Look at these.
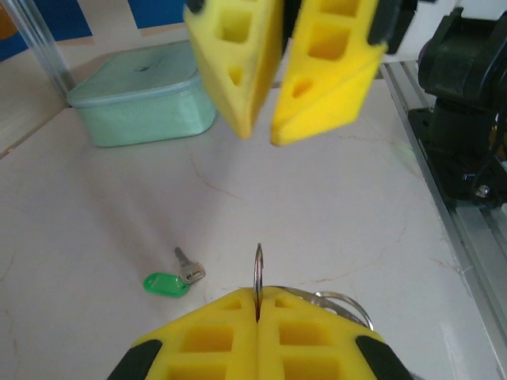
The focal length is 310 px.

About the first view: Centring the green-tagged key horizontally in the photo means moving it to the right.
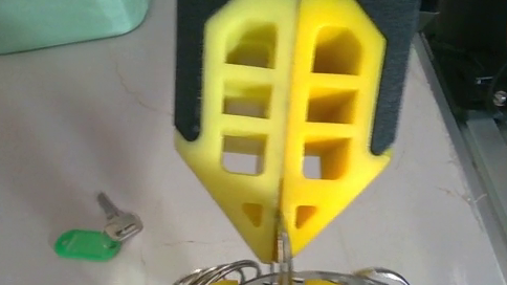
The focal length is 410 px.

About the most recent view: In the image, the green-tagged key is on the left.
